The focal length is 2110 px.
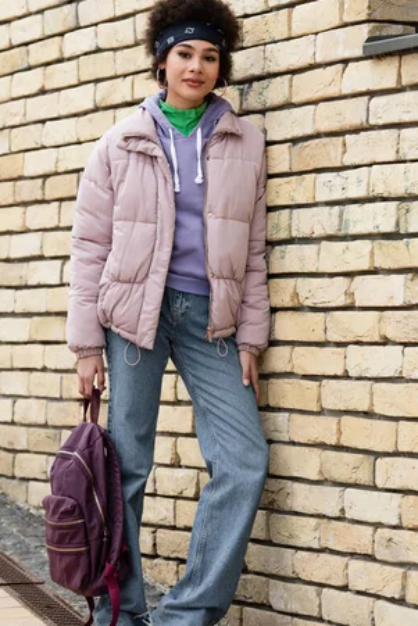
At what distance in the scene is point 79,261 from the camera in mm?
7452

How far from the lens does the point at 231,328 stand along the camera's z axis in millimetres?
7392

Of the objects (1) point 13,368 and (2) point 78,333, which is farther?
(1) point 13,368

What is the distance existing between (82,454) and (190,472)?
98cm

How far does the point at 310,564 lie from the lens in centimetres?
734

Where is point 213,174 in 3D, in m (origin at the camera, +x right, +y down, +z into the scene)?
(0.01, -0.48, 7.29)

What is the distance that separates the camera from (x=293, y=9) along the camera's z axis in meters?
7.48

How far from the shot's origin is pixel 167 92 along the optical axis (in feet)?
24.9

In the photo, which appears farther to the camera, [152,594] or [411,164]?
[152,594]

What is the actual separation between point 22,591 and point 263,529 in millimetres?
1120

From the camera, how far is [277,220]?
24.7 feet

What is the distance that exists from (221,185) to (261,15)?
2.53 feet

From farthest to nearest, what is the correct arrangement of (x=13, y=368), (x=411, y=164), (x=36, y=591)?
(x=13, y=368) > (x=36, y=591) > (x=411, y=164)

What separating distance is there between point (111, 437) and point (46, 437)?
80.1 inches

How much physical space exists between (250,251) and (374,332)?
0.74 metres

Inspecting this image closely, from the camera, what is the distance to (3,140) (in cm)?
989

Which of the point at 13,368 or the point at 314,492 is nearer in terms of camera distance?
the point at 314,492

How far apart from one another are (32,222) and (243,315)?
2332mm

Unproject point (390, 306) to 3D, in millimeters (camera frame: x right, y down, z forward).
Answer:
(594, -23, 6881)

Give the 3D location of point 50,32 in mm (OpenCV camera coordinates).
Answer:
(-707, -1253, 9390)

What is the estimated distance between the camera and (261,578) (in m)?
7.64

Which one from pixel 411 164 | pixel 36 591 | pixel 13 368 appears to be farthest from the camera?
pixel 13 368

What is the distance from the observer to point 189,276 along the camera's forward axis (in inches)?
289
